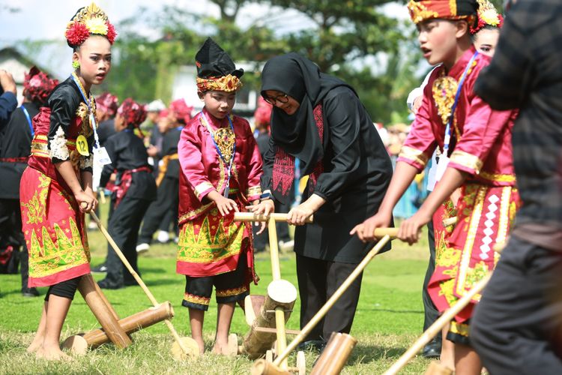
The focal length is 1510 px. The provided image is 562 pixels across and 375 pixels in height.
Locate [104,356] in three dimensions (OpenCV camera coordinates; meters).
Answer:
(-1.15, 1.10, 9.77)

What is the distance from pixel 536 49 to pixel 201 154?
5.49 meters

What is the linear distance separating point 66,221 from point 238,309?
5251 mm

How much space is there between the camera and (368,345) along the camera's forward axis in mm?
11415

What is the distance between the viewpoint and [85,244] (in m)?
10.2

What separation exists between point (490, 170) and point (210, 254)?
393cm

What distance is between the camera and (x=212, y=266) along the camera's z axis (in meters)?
10.5

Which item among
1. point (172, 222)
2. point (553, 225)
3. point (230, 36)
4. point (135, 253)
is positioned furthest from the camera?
point (230, 36)

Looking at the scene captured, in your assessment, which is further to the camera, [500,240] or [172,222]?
[172,222]

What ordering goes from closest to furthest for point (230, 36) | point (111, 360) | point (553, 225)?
point (553, 225)
point (111, 360)
point (230, 36)

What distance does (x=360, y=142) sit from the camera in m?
9.95

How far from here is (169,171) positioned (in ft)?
77.2

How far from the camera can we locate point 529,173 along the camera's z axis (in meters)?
5.27

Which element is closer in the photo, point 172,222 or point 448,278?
point 448,278

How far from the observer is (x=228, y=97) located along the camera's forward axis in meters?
10.4

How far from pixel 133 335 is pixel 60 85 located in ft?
7.69

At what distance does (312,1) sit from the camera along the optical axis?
152 ft

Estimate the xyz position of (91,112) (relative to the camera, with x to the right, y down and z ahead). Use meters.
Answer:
(-1.27, -0.50, 10.06)

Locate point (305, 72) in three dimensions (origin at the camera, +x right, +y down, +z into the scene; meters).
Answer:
(0.16, -0.74, 9.67)

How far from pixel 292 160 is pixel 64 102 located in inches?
62.8

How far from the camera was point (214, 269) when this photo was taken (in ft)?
34.4

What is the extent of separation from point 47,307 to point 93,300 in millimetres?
344

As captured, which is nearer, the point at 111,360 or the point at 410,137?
the point at 410,137
